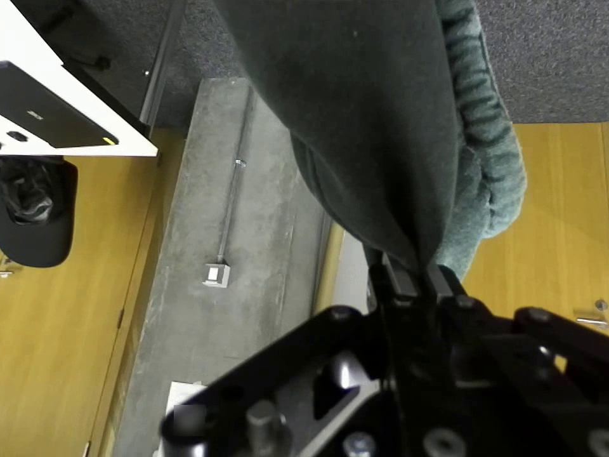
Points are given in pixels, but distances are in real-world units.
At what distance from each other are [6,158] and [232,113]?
94.5 centimetres

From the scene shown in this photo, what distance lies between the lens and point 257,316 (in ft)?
5.704

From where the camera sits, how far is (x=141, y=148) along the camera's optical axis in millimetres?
1385

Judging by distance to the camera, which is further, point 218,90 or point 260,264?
point 218,90

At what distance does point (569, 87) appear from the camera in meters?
1.878

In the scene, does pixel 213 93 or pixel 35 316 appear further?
pixel 35 316

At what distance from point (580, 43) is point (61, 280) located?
2.836m

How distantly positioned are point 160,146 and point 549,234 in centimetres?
222.3

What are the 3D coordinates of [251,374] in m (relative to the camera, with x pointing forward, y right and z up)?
(0.099, -0.012, -0.033)

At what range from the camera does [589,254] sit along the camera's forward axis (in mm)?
1913

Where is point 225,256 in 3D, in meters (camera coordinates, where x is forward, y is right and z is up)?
(1.853, -0.331, -0.117)

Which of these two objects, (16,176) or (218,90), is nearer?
(16,176)

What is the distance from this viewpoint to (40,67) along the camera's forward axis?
3.411ft

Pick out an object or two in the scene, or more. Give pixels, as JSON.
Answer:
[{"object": "dark green garment", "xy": [361, 107]}]

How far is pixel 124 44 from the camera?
2.033 m

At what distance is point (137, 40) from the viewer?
1.990m

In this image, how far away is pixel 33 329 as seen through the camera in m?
2.526

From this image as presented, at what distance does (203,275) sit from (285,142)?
0.685 m
